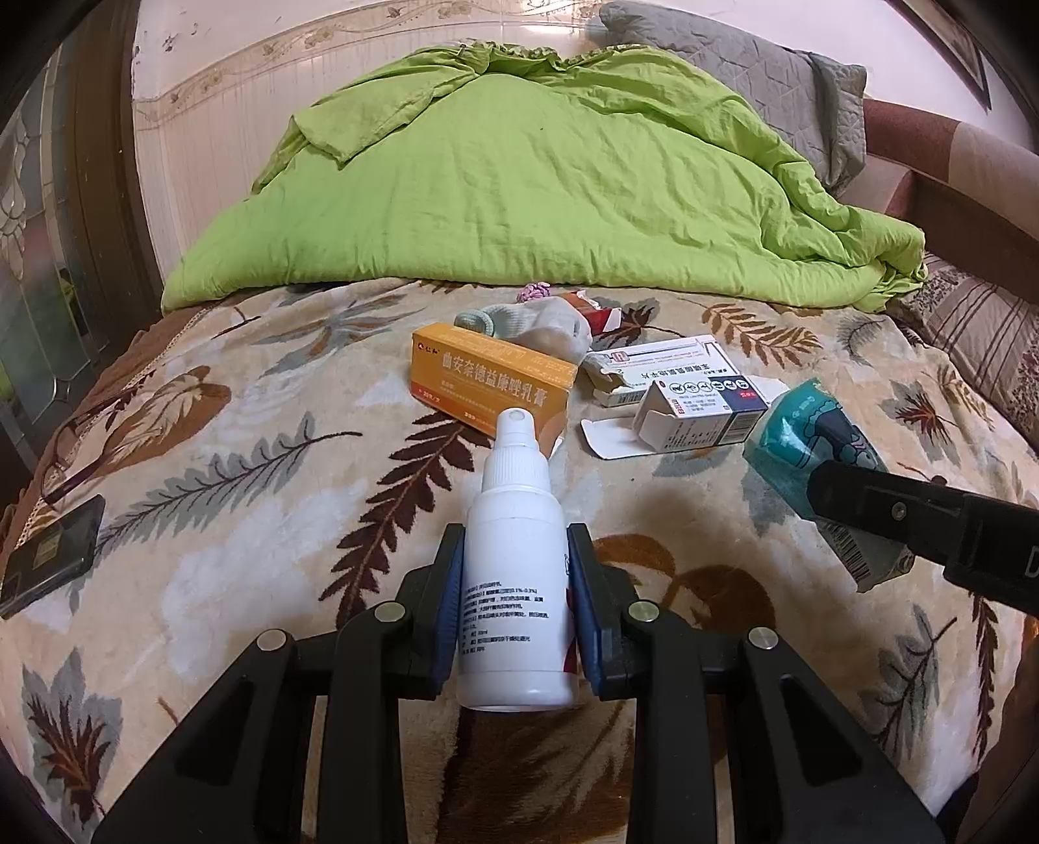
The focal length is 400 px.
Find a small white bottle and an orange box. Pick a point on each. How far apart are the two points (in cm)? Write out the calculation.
Small white bottle: at (517, 648), depth ≈ 7.9 cm
Orange box: at (471, 376), depth ≈ 22.7 cm
Gap in the image plane ≈ 8.4 cm
Depth gap = 22.7 − 7.9 = 14.8 cm
Distance = √(gap in the image plane² + depth gap²) = √(8.4² + 14.8²) = 17.0 cm
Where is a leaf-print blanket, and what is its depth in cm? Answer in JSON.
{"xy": [276, 479], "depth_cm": 20.1}
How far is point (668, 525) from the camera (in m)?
0.186
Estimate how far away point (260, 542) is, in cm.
16.7
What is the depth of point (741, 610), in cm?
14.3
